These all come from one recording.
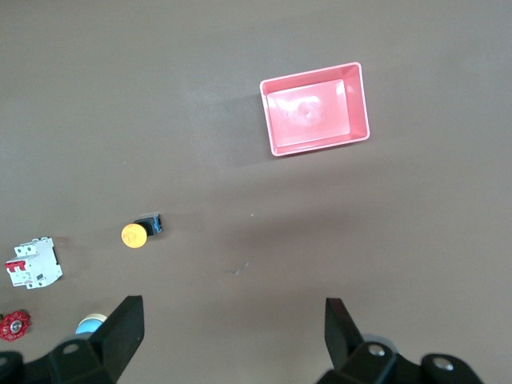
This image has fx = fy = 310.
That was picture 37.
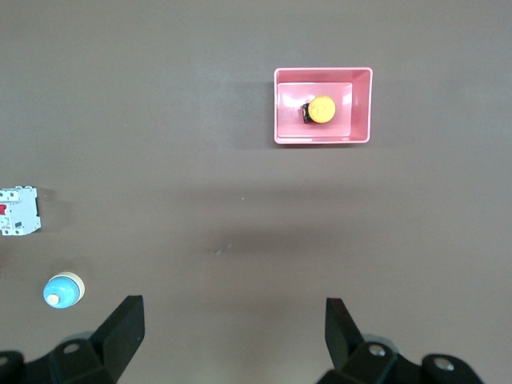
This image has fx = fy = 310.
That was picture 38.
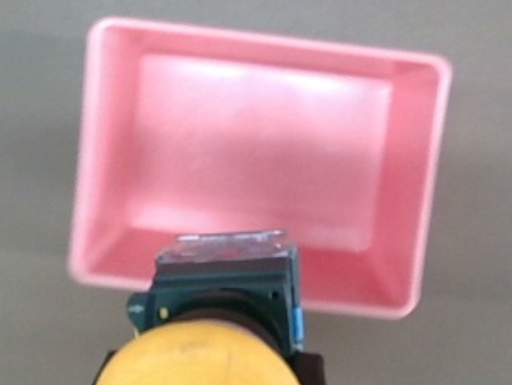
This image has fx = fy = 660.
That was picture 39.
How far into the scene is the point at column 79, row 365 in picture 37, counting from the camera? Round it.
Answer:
around 10 centimetres
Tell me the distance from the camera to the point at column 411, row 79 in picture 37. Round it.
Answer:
around 50 centimetres
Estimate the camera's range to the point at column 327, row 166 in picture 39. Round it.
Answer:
around 34 centimetres
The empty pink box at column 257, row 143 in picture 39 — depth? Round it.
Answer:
around 33 centimetres
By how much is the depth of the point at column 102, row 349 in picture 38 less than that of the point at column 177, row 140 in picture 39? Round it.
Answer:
22 centimetres
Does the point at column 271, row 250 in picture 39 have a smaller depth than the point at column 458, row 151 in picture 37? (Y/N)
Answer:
Y
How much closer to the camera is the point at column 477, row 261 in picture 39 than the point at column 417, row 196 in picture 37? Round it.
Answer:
19 centimetres
